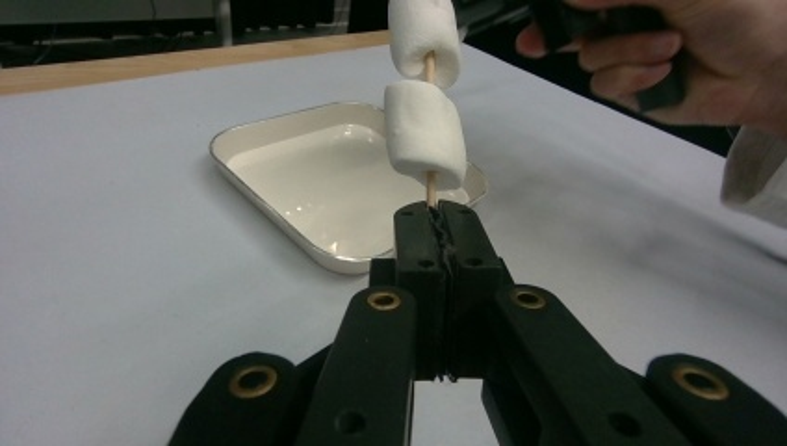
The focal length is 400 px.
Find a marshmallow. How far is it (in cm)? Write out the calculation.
Position in the image: (422, 19)
Endpoints: (390, 44), (459, 44)
Apparent span = 459 - 390 = 69 px
Real span: about 2.5 cm
Distance = focal length * real span / apparent span = 400 * 2.5 / 69 = 14.5 cm
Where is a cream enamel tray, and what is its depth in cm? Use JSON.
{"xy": [301, 160], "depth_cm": 29.1}
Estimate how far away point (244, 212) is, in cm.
24.2
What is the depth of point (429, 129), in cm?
12.0
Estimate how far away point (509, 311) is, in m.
0.070
